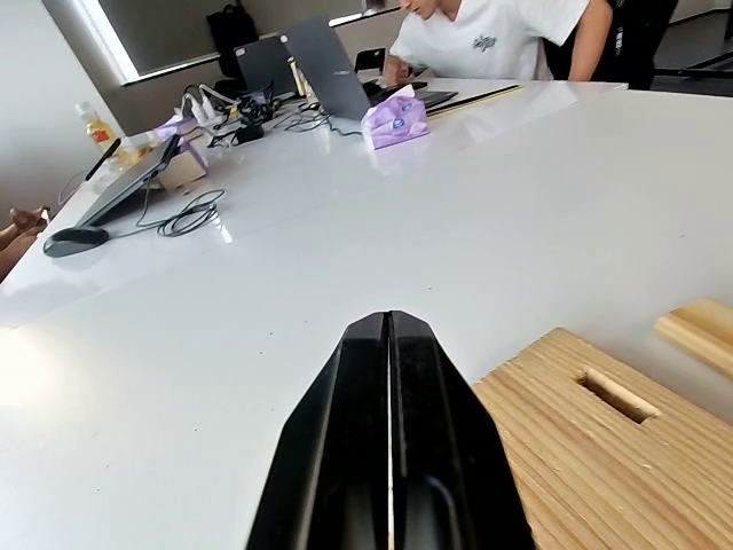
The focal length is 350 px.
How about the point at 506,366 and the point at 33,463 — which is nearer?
the point at 506,366

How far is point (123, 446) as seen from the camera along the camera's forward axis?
0.251 metres

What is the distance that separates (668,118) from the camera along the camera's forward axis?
48.7cm

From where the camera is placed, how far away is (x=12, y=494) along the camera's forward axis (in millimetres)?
237

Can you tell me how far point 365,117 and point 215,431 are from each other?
2.032ft

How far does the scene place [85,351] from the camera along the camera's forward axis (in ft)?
1.152

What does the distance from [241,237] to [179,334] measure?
0.188 m

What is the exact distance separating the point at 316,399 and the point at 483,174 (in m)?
0.478

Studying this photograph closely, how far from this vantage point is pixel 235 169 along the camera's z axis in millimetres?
784

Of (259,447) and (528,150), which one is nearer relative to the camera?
(259,447)

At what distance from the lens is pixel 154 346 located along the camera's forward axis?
333 millimetres

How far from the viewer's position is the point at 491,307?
281mm

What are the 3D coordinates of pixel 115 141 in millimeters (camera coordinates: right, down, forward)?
(-729, -433, 965)

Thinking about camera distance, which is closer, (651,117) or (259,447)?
(259,447)

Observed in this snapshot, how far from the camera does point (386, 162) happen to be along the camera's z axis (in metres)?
0.602

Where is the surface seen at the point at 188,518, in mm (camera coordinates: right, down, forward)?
(-110, 128, 202)

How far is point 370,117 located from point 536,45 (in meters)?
0.657
